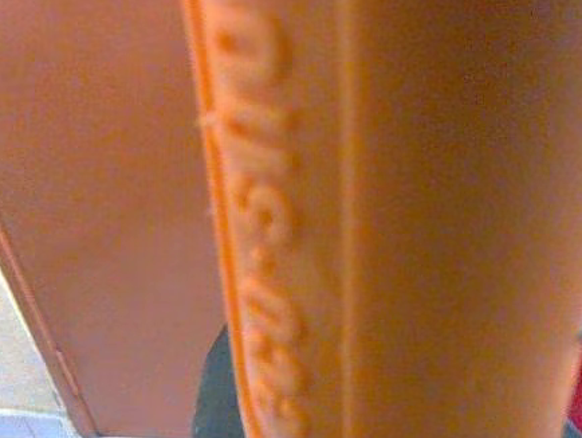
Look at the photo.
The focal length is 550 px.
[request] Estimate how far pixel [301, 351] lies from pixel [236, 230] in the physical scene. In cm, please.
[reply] roughly 1.5 cm
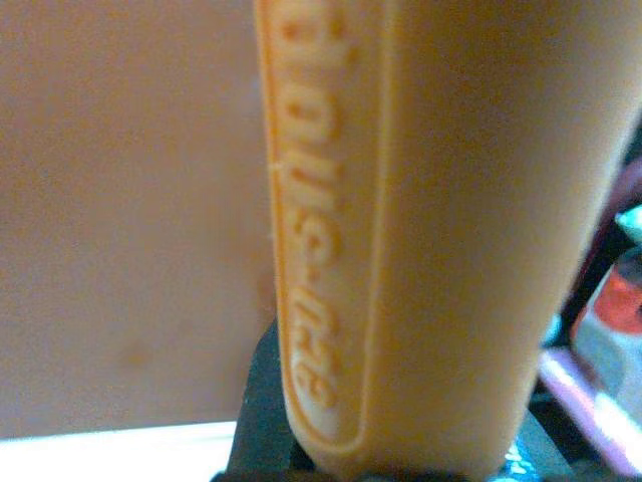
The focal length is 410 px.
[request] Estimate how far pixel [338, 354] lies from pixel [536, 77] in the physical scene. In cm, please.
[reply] roughly 4.1 cm
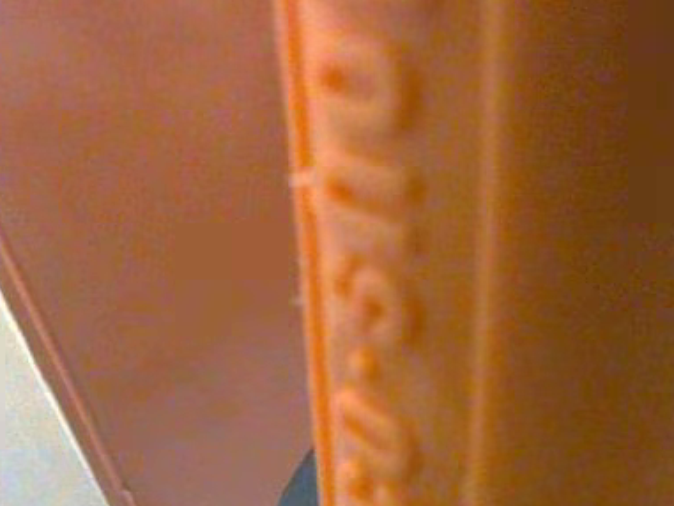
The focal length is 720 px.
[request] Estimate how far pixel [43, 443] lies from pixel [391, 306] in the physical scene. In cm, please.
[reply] roughly 98.7 cm
